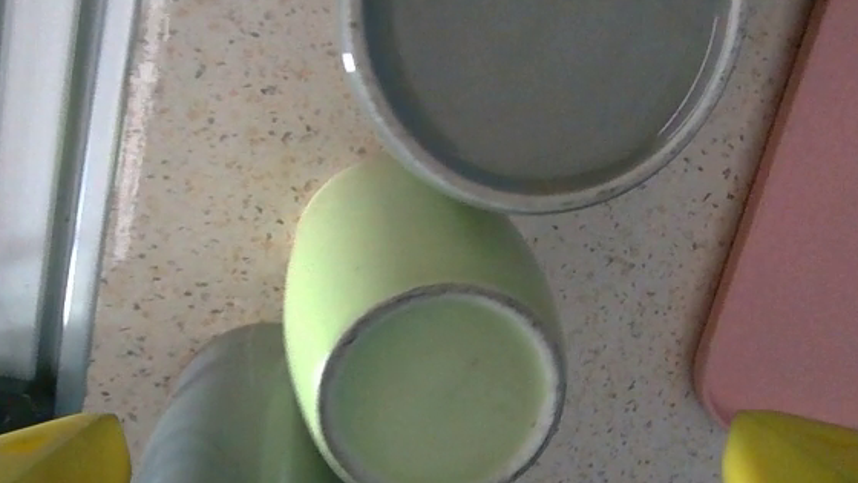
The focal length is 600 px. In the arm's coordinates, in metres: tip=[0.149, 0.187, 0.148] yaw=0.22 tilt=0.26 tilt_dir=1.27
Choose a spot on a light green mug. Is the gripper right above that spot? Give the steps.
Light green mug: pixel (420, 353)
Where the gripper would land: (399, 340)
Offset right in the picture ~ 0.005 m
Offset up in the picture ~ -0.004 m
Picture right, in the arm's axes = (cos(yaw), sin(yaw)) = (cos(0.22), sin(0.22)) = (0.976, 0.218)
Picture up, in the arm's axes = (-sin(yaw), cos(yaw)) = (-0.218, 0.976)
Move = offset right * picture right + offset up * picture up = 0.005 * (0.976, 0.218) + (-0.004) * (-0.218, 0.976) = (0.006, -0.003) m
Goal = tip + move = (0.149, 0.187) + (0.006, -0.003) = (0.155, 0.184) m
Distance to move = sqrt(0.006**2 + (-0.003)**2) = 0.007 m
Lined up (within 0.02 m)? 0.007 < 0.02, so yes
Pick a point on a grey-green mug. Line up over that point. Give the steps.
Grey-green mug: pixel (236, 480)
Where the gripper would land: (399, 340)
Offset right in the picture ~ -0.041 m
Offset up in the picture ~ -0.047 m
Picture right, in the arm's axes = (cos(yaw), sin(yaw)) = (cos(0.22), sin(0.22)) = (0.976, 0.218)
Picture up, in the arm's axes = (-sin(yaw), cos(yaw)) = (-0.218, 0.976)
Move = offset right * picture right + offset up * picture up = -0.041 * (0.976, 0.218) + (-0.047) * (-0.218, 0.976) = (-0.030, -0.055) m
Goal = tip + move = (0.149, 0.187) + (-0.030, -0.055) = (0.119, 0.132) m
Distance to move = sqrt((-0.030)**2 + (-0.055)**2) = 0.063 m
Lined up to begin with (within 0.02 m)? 0.063 >= 0.02, so no
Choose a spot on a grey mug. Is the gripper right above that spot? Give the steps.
Grey mug: pixel (543, 20)
Where the gripper would land: (399, 340)
Offset right in the picture ~ 0.027 m
Offset up in the picture ~ 0.065 m
Picture right, in the arm's axes = (cos(yaw), sin(yaw)) = (cos(0.22), sin(0.22)) = (0.976, 0.218)
Picture up, in the arm's axes = (-sin(yaw), cos(yaw)) = (-0.218, 0.976)
Move = offset right * picture right + offset up * picture up = 0.027 * (0.976, 0.218) + 0.065 * (-0.218, 0.976) = (0.012, 0.069) m
Goal = tip + move = (0.149, 0.187) + (0.012, 0.069) = (0.161, 0.256) m
Distance to move = sqrt(0.012**2 + 0.069**2) = 0.070 m
Lined up (within 0.02 m)? 0.070 >= 0.02, so no
